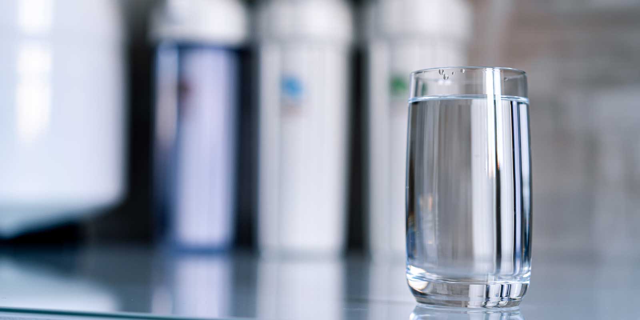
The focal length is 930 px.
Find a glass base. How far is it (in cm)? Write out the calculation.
Location: (469, 294)
Edge pixels: (412, 293), (523, 295)
Apparent size = sqrt((523 - 412)^2 + (295 - 293)^2) = 111 px
True size: about 5.7 cm
Distance = focal length * true size / apparent size = 930 * 5.7 / 111 = 47.8 cm
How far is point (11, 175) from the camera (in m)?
0.702
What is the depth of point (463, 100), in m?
0.486
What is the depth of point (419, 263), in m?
0.489
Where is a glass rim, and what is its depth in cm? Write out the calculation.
Location: (470, 68)
Edge pixels: (411, 73), (526, 73)
Apparent size = 526 - 411 = 115 px
True size: about 6.1 cm
Distance = focal length * true size / apparent size = 930 * 6.1 / 115 = 49.3 cm
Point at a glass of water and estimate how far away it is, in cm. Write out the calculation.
Location: (468, 187)
Edge pixels: (468, 67), (468, 307)
Apparent size = 307 - 67 = 240 px
True size: about 12.5 cm
Distance = focal length * true size / apparent size = 930 * 12.5 / 240 = 48.4 cm
